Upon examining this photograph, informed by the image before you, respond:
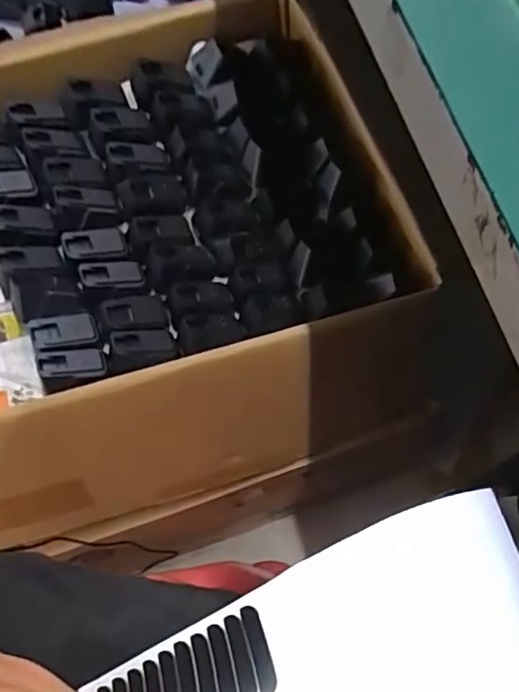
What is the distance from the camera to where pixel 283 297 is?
646 mm

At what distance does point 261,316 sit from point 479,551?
1.360 ft

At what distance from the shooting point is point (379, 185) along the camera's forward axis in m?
0.646

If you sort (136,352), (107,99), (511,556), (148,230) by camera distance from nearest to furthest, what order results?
1. (511,556)
2. (136,352)
3. (148,230)
4. (107,99)

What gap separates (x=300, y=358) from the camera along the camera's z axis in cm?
63.1

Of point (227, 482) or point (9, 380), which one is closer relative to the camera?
point (9, 380)

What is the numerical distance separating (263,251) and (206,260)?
0.065m

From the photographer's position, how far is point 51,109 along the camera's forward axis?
0.759m

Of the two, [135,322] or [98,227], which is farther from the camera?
[98,227]

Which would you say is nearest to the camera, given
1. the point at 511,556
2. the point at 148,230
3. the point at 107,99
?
the point at 511,556

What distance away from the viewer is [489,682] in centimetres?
20.5

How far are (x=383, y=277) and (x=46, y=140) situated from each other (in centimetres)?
40.6

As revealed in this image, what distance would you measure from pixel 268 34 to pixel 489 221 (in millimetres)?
600

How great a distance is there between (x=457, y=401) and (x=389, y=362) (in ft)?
0.299

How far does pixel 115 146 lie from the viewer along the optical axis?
697mm

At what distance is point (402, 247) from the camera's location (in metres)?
0.630

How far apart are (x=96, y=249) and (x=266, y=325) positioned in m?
0.209

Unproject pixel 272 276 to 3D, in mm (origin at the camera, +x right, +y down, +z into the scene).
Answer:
(18, -71, 661)

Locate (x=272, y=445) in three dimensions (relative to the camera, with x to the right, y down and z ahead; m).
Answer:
(0.017, 0.121, 0.684)

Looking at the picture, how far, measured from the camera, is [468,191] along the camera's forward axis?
0.279 m

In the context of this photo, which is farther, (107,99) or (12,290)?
(107,99)

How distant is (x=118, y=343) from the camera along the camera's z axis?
0.620m

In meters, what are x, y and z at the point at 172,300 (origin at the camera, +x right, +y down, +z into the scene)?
(-0.086, -0.041, 0.639)
